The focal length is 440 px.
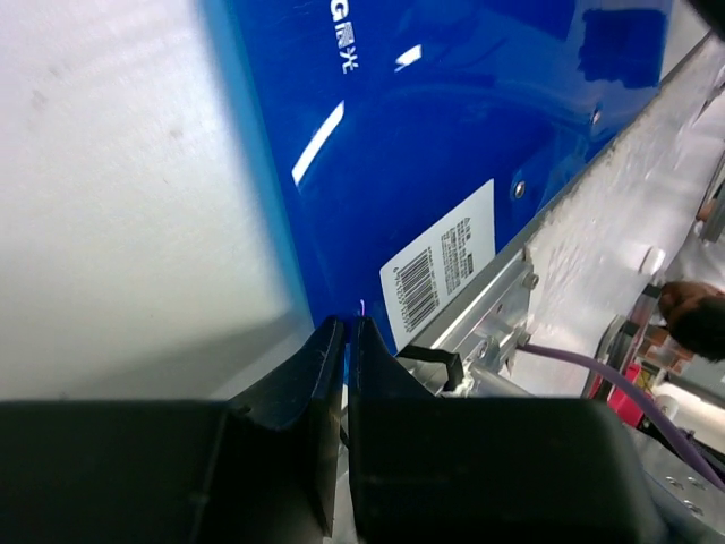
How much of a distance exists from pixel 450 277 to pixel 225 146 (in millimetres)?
129

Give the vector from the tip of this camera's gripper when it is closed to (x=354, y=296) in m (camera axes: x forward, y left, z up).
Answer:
(0.008, -0.002, 0.010)

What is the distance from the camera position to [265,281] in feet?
0.441

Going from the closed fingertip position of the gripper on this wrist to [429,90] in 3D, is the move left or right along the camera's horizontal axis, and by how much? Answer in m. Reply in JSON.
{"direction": "right", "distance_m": 0.027}

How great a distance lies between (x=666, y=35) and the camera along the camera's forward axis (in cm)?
30.6

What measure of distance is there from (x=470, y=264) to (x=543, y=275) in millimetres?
119

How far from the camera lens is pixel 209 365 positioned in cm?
13.1

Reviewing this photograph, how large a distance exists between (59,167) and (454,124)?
0.412 ft

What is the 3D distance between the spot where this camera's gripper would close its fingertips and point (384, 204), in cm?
4.3

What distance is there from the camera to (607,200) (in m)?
0.364

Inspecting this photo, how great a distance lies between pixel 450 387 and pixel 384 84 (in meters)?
0.155

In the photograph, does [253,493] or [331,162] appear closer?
[253,493]

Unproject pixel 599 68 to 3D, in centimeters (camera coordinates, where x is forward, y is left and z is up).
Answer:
(24.1, -12.9, 11.5)

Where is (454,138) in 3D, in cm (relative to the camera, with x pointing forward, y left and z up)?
(16.6, -3.3, 5.2)

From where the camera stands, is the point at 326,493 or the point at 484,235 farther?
the point at 484,235

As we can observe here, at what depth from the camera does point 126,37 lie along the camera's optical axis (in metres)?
0.083

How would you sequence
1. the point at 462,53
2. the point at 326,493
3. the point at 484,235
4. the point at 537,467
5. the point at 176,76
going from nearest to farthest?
1. the point at 537,467
2. the point at 326,493
3. the point at 176,76
4. the point at 462,53
5. the point at 484,235

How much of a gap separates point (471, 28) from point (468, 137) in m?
0.038

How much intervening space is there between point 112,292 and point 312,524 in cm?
6.8

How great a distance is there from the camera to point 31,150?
0.080m

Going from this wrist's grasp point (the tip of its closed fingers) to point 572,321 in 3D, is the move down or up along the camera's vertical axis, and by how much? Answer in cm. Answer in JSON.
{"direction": "down", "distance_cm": 2.6}

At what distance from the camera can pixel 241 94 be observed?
103 mm

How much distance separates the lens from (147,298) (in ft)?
0.358

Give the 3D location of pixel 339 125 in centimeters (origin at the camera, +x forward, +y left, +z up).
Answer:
(12.4, 0.7, 4.3)

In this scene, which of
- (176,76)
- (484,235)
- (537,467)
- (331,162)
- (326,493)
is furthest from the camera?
(484,235)

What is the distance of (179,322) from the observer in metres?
0.118
